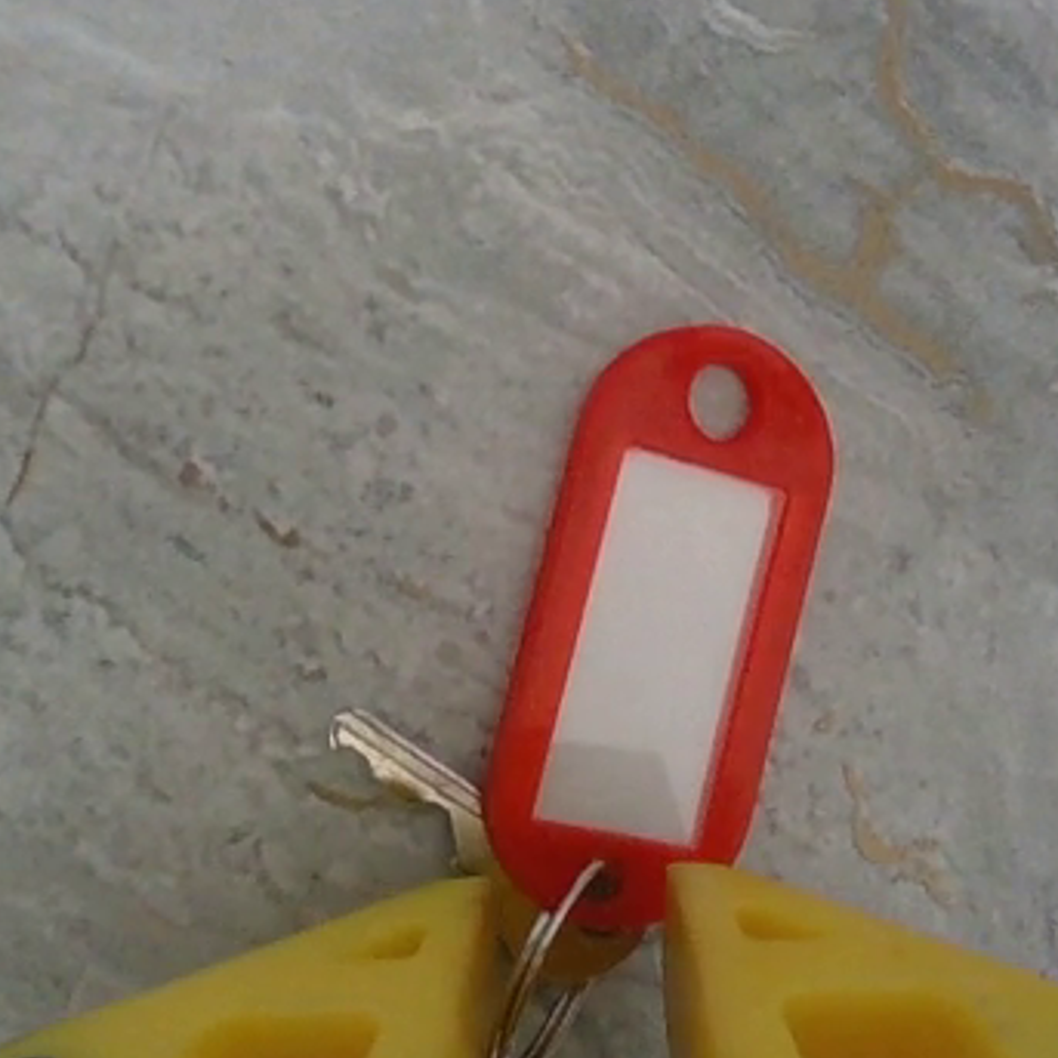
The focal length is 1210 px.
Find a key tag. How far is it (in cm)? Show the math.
Location: (646, 683)
Endpoints: (587, 927), (732, 328)
Size in pixels = sqrt((732 - 587)^2 + (927 - 328)^2) = 616 px
Real size ≈ 4.9 cm
Depth = focal length * real size / size in pixels = 1210 * 4.9 / 616 = 9.6 cm
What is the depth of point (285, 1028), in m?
0.071
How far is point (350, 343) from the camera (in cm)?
9.2
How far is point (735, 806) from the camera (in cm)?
9.8
